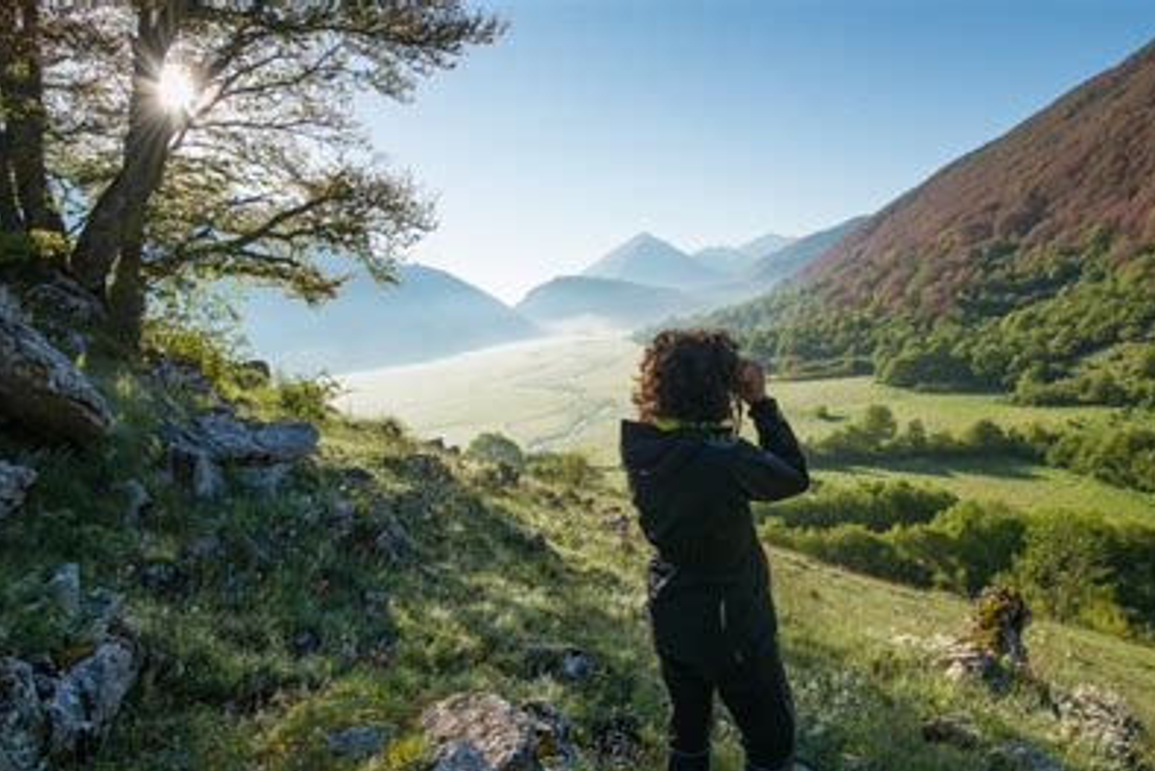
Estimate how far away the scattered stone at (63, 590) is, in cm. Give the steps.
Edge pixels: (68, 562), (68, 616)
Real size ≈ 35.8 cm
Size in pixels = 616 - 562 = 54 px
Focal length ≈ 750 px
Distance from the camera = focal length × real size / size in pixels = 750 × 35.8 / 54 = 497.2 cm
